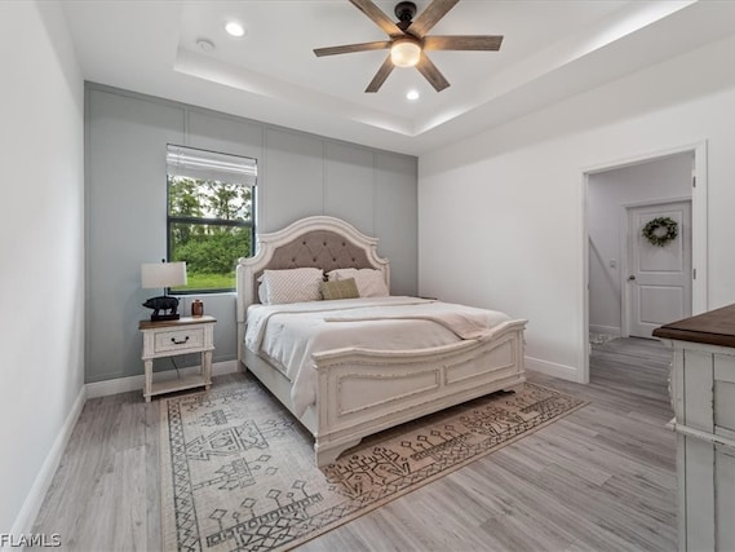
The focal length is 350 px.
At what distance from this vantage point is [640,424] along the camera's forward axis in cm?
243

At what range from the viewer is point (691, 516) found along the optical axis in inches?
36.0

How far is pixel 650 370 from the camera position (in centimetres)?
363

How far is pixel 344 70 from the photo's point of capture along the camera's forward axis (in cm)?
336

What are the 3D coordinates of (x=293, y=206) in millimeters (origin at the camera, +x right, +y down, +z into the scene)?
(-887, -850, 4255)

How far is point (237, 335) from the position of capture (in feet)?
12.7

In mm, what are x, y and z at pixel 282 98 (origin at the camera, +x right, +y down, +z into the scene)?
(-849, -1778, 3518)

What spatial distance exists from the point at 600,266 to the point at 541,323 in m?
2.95

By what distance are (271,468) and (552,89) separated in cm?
390

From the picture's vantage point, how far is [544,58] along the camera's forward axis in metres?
2.96

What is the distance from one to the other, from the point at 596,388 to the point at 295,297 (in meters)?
3.10

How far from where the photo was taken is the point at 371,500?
1734mm

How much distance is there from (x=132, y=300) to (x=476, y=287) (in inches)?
148

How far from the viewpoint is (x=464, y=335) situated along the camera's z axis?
266 centimetres

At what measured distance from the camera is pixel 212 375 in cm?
371

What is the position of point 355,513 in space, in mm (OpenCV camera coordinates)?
(-52, 1129, 1650)

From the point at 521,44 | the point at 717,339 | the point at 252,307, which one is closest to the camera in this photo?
the point at 717,339

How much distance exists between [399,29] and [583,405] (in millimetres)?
3213

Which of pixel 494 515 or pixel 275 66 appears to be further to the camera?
pixel 275 66

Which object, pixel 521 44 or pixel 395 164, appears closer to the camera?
pixel 521 44

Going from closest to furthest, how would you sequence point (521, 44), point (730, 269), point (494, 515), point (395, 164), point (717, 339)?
point (717, 339) < point (494, 515) < point (730, 269) < point (521, 44) < point (395, 164)

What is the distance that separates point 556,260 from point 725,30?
206cm

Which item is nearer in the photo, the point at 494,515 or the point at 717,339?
the point at 717,339
